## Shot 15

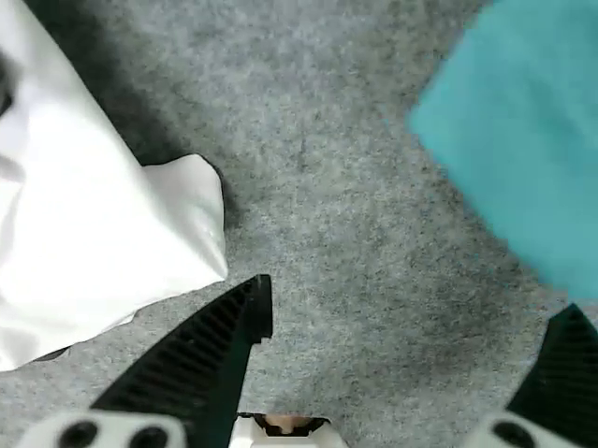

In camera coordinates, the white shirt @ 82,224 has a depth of six inches.
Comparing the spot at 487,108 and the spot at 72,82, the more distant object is the spot at 487,108.
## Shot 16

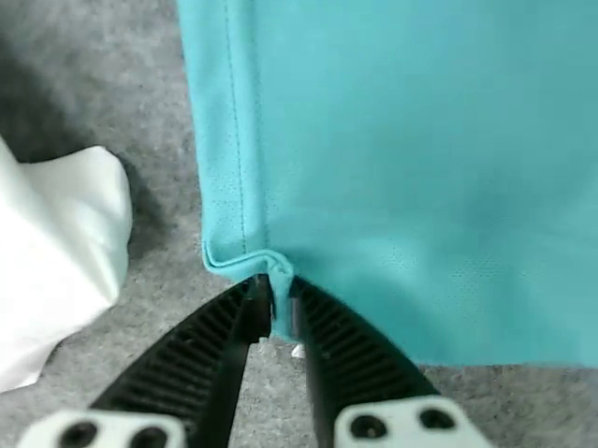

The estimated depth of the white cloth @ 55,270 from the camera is four inches.
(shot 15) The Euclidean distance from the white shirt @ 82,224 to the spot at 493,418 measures five inches.
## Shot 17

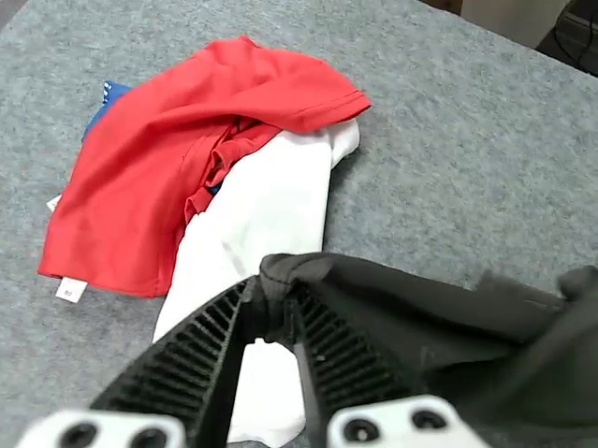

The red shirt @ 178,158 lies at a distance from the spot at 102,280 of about four inches.
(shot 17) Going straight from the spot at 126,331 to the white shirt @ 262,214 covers six inches.
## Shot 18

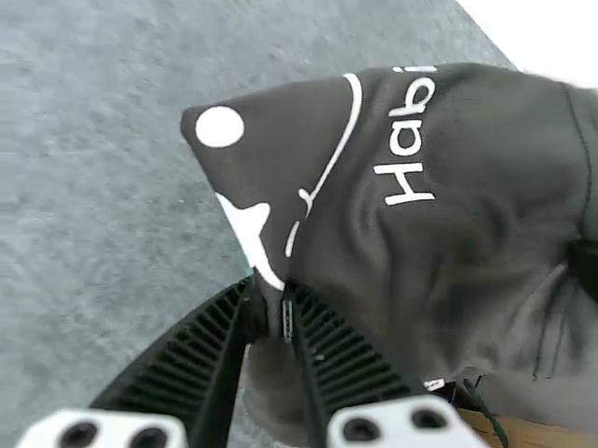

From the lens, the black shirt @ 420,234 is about seven inches away.
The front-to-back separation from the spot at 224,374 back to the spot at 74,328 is five inches.
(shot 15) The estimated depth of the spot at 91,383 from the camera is ten inches.
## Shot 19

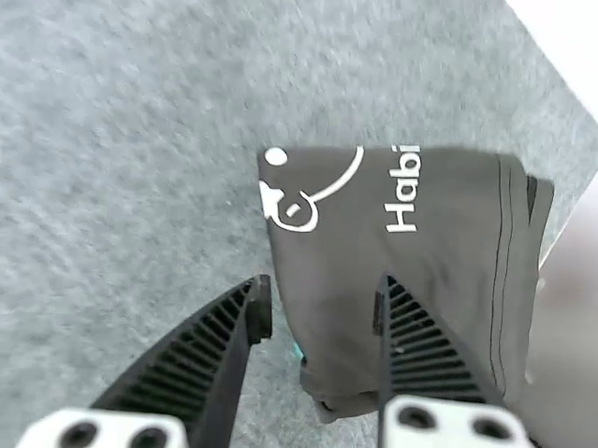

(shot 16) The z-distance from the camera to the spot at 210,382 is three inches.
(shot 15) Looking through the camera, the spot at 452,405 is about eleven inches away.
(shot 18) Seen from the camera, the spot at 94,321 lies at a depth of nine inches.
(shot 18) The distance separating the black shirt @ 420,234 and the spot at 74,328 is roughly seven inches.
